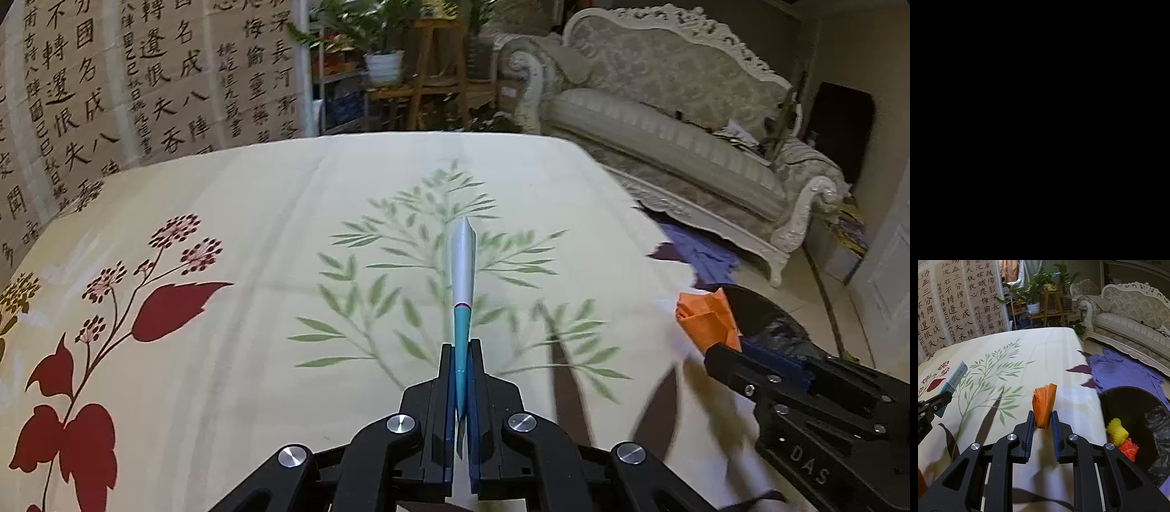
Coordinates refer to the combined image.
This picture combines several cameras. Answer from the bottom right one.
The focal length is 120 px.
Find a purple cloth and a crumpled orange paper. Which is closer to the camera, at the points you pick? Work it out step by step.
Purple cloth: at (1126, 374), depth ≈ 106.5 cm
Crumpled orange paper: at (1044, 404), depth ≈ 12.0 cm
Compare the depths: 12.0 < 106.5
Answer: crumpled orange paper
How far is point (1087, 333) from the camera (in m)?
1.539
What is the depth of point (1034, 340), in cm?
33.0
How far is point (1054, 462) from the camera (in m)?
0.113
